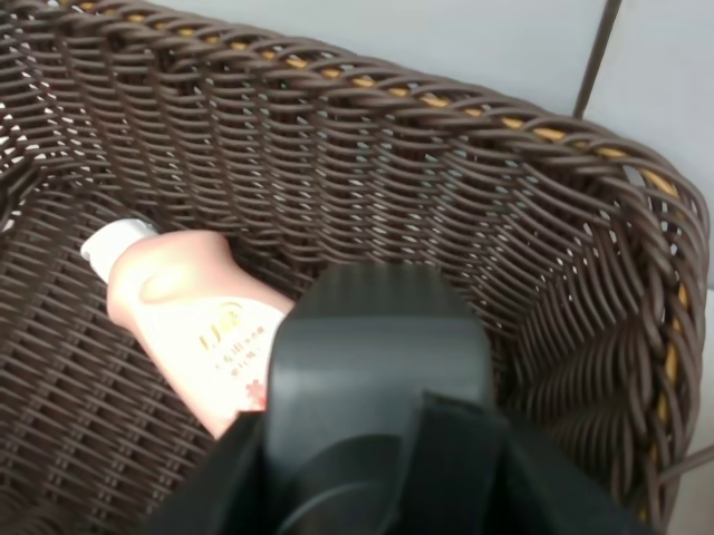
Operator: How much distance separates the camera from the spot at pixel (54, 229)?
[a] 346 mm
[b] 163 mm
Robot: [a]
Operator: How far back from the lens is the spot at pixel (258, 258)?
[a] 338 mm
[b] 571 mm
Robot: [a]
Operator: What's the depth to the spot at pixel (71, 428)?
[a] 497 mm
[b] 305 mm
Robot: [b]
Operator: So how far away from us is the spot at pixel (58, 205) in this picture?
[a] 222 mm
[b] 89 mm
[c] 140 mm
[d] 351 mm
Robot: [d]
Operator: What's the depth to the spot at pixel (570, 28)?
[a] 160 mm
[b] 228 mm
[c] 112 mm
[d] 325 mm
Robot: [d]
Operator: From the camera, how far is the spot at pixel (618, 94)?
[a] 562 mm
[b] 312 mm
Robot: [b]
Operator: depth of the spot at pixel (646, 71)
[a] 151 mm
[b] 74 mm
[c] 307 mm
[d] 626 mm
Robot: [c]
